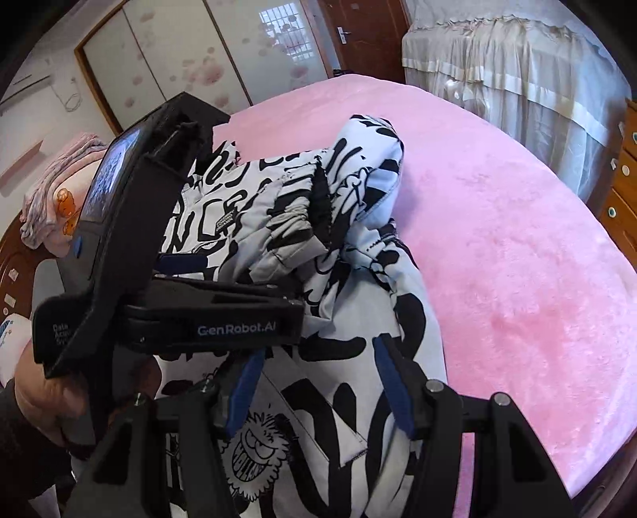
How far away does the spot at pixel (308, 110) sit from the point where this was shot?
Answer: 60.6 centimetres
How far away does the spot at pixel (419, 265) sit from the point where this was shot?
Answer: 18.2 centimetres
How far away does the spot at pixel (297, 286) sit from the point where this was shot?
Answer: 16.6 centimetres
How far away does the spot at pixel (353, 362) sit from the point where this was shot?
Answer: 14.6 centimetres
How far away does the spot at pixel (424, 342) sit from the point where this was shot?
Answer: 11.9 centimetres
